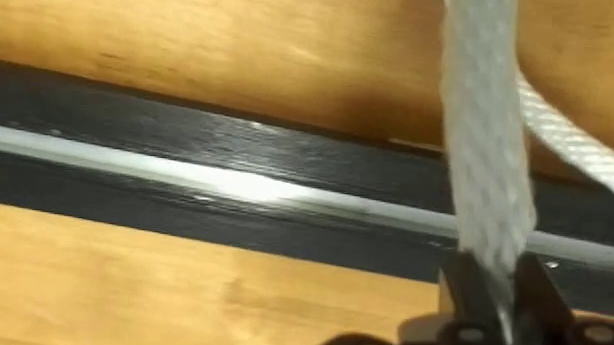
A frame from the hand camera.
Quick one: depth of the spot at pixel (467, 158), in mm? 167
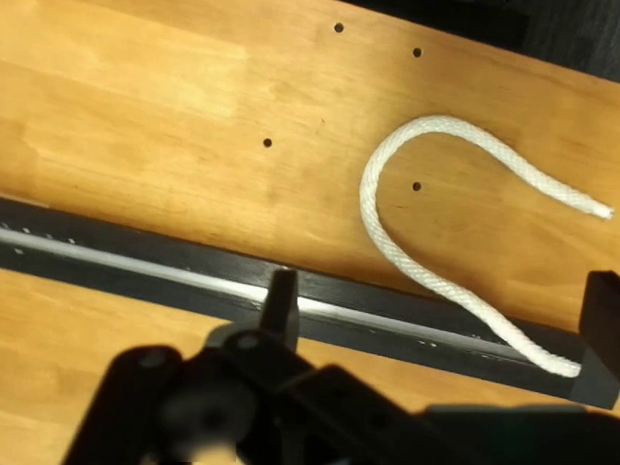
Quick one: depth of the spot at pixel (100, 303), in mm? 592
